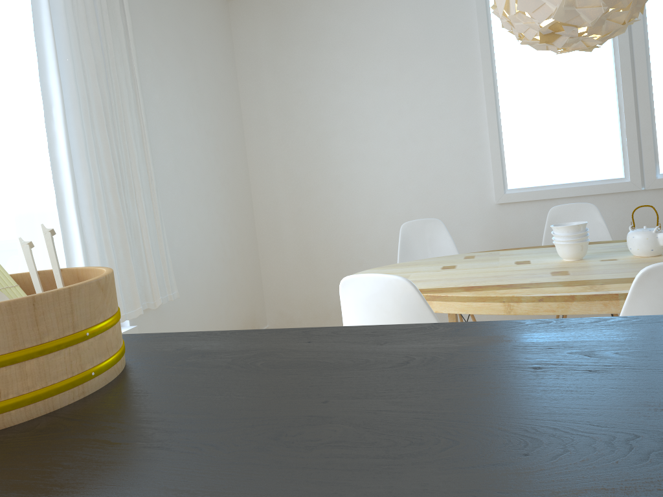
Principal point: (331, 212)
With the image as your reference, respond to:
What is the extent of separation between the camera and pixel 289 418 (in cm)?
57

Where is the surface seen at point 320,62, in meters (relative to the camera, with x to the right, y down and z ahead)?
(-0.08, -1.15, 4.37)

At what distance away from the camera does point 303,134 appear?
446cm

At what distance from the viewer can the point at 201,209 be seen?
3.85m

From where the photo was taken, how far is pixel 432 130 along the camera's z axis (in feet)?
13.7

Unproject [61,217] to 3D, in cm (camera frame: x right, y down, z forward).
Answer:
(-123, 2, 261)

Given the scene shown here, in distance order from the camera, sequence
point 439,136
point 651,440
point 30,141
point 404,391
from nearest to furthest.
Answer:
point 651,440 → point 404,391 → point 30,141 → point 439,136

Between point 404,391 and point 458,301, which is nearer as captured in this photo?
point 404,391

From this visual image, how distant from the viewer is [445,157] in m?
4.16

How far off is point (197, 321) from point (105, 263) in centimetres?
107

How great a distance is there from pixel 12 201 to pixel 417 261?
191 cm

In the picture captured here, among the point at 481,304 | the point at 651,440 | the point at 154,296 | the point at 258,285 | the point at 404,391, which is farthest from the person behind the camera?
the point at 258,285

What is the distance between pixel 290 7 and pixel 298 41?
0.27 m

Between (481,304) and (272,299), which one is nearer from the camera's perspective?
(481,304)

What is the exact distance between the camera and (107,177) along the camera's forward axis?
283cm

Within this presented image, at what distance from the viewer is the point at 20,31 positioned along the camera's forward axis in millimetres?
2641

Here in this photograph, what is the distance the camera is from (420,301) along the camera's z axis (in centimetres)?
161

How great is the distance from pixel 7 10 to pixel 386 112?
2.52 m

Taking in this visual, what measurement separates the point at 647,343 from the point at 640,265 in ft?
5.72

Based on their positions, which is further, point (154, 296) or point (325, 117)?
point (325, 117)

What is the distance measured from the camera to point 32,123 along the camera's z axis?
2659mm

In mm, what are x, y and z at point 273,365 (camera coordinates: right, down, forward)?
(-75, 198, 743)

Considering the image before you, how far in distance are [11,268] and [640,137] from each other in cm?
373
